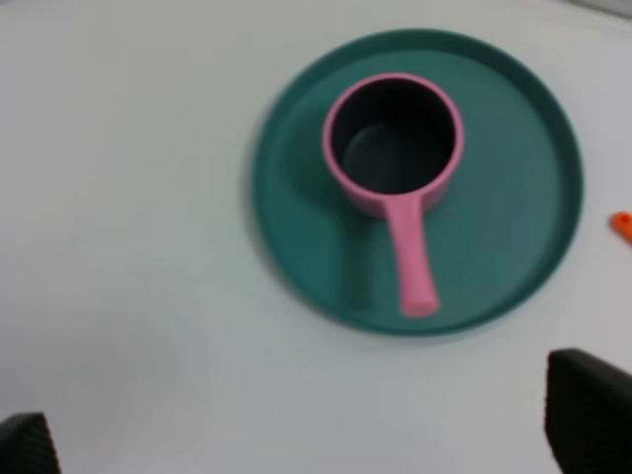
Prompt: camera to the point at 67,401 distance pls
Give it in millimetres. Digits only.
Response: 445

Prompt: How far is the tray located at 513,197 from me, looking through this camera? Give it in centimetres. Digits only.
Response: 42.1

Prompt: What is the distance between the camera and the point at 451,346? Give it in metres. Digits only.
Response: 0.406

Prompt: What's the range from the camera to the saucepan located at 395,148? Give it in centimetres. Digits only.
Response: 44.5

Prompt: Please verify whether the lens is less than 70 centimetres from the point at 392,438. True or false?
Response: true

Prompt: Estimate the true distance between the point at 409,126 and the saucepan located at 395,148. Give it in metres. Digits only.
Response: 0.019

